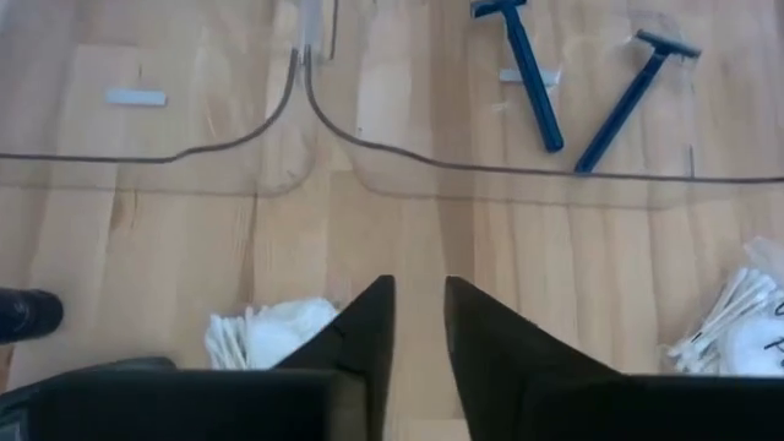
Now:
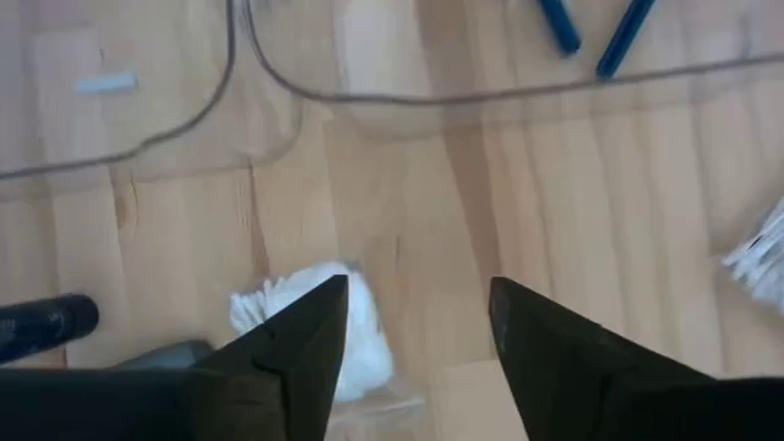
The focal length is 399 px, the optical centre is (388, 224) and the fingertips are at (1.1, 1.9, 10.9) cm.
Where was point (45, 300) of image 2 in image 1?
[14, 291]
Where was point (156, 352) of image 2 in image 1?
[118, 364]
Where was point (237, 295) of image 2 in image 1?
[217, 317]
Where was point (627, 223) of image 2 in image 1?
[590, 303]
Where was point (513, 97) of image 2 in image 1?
[503, 176]
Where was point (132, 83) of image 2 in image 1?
[163, 101]
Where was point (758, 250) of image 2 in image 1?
[699, 345]
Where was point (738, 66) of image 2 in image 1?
[686, 181]
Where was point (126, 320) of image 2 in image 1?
[90, 326]
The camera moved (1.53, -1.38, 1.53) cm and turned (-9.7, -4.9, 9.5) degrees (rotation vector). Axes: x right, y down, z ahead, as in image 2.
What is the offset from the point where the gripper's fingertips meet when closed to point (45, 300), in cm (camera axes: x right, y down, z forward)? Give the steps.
In image 1: (14, 291)
Lens distortion: small
Corrected for the turn = (14, 291) rotated by (9.7, 4.9, -9.5) degrees = (90, 273)
Parallax in x = 90 - 45 = 45 px
Pixels from centre = 90 - 388 = -298 px
Depth = (focal length * move right - pixels from centre * move ahead) / parallax = (399 * 1.53 - (-298) * 1.53) / 45 = (610.47 - (-455.94)) / 45 = 1066.41 / 45 = 23.7 cm
Right of the camera ~ -20.6 cm
Down from the camera ~ 4.6 cm
Offset = (right, down, depth) - fingertips = (-20.6, 4.6, 23.7) - (1.1, 1.9, 10.9) = (-21.7, 2.7, 12.8) cm
Is that point where the fingertips would close? no
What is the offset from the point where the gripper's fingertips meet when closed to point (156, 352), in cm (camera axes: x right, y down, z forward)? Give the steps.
In image 1: (118, 364)
Lens distortion: small
Corrected for the turn = (118, 364) rotated by (9.7, 4.9, -9.5) degrees = (195, 322)
Parallax in x = 195 - 156 = 39 px
Pixels from centre = 195 - 388 = -193 px
Depth = (focal length * move right - pixels from centre * move ahead) / parallax = (399 * 1.53 - (-193) * 1.53) / 39 = (610.47 - (-295.29)) / 39 = 905.76 / 39 = 23.2 cm
Right of the camera = (x - centre x) * depth / focal length = (156 - 388) * 23.2 / 399 = -13.5 cm
Down from the camera = (y - centre y) * depth / focal length = (352 - 224) * 23.2 / 399 = 7.4 cm
Offset = (right, down, depth) - fingertips = (-13.5, 7.4, 23.2) - (1.1, 1.9, 10.9) = (-14.6, 5.5, 12.3) cm
Is that point where the fingertips would close? no
